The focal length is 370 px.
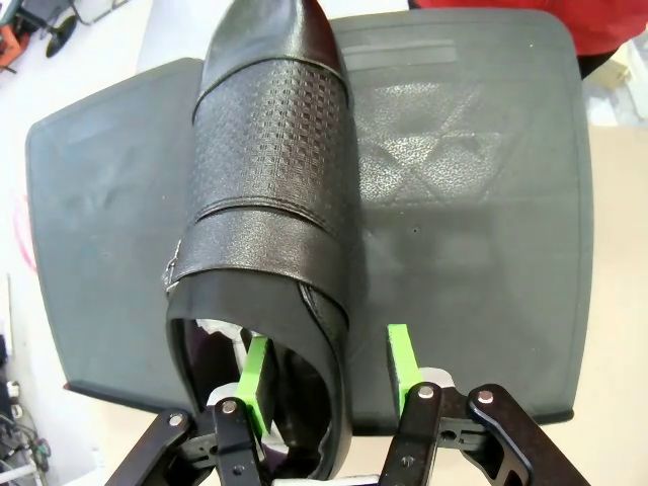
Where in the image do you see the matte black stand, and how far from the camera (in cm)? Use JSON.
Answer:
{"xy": [477, 203], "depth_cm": 18.3}

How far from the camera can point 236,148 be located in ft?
0.459

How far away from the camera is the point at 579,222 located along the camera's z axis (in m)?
0.171

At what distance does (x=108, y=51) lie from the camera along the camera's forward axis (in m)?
1.630

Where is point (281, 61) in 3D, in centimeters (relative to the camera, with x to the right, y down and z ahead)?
(-2.0, -8.4, 14.9)

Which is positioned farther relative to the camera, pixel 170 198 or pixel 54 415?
pixel 54 415

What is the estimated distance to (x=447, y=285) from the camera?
0.635ft

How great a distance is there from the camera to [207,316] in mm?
111

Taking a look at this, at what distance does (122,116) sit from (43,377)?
2.136 m

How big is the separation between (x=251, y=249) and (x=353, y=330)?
0.111m

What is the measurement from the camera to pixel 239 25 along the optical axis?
0.537ft

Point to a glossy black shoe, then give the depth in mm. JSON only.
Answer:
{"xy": [268, 172], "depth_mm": 133}

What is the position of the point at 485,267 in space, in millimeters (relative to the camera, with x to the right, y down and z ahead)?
(86, 10, 187)

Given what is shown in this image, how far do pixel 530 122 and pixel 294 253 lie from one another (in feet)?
0.477

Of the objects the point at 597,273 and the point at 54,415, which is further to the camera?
the point at 54,415

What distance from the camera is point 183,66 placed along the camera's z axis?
0.204 metres

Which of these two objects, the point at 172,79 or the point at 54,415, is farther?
the point at 54,415

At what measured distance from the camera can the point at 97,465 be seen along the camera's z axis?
1.400m

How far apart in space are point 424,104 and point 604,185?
19.6 centimetres
